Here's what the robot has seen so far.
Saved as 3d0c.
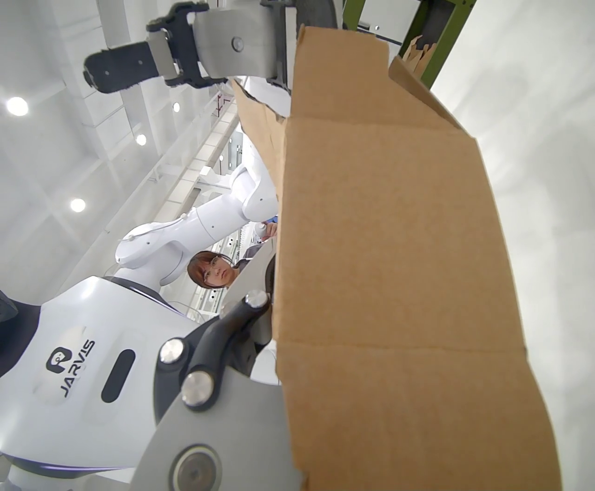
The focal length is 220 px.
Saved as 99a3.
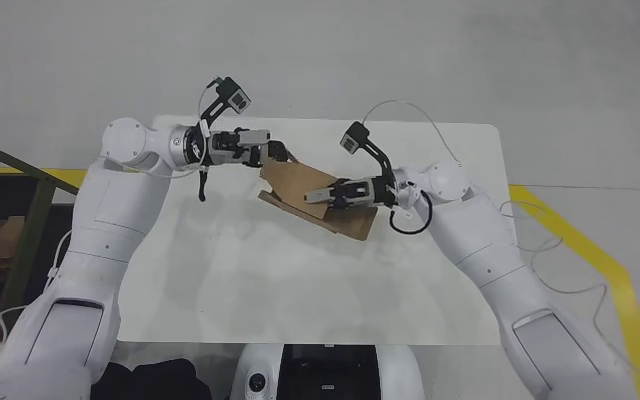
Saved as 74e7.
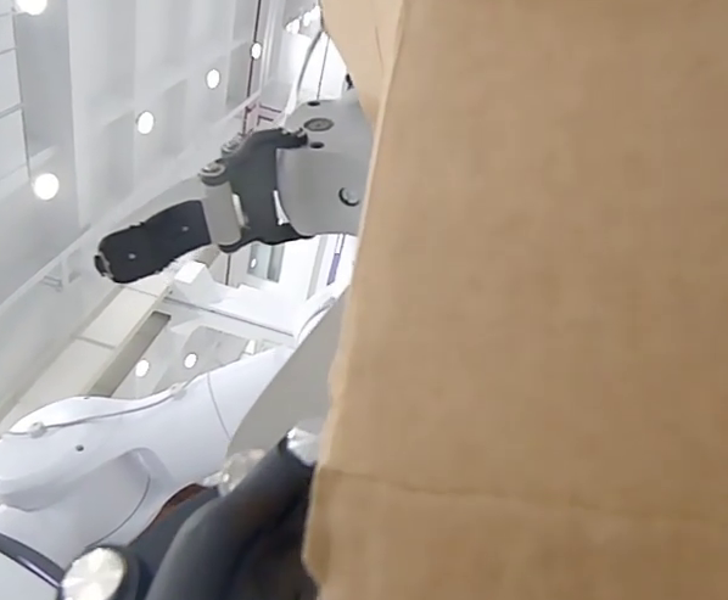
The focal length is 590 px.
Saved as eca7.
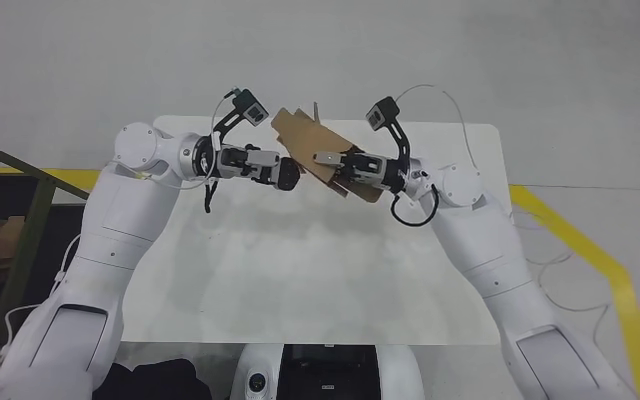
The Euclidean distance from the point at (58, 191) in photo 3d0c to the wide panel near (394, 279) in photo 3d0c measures 531 cm.
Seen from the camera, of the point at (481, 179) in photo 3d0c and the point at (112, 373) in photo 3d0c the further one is the point at (112, 373) in photo 3d0c.
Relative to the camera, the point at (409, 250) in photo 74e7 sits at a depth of 6 cm.
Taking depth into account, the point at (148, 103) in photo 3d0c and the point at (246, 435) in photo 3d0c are 585 cm apart.
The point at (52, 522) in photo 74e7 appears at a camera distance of 49 cm.
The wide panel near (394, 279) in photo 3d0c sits 6 cm from the camera.
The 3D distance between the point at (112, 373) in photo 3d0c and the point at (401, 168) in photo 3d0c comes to 42 cm.
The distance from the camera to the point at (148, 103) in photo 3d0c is 437 cm.
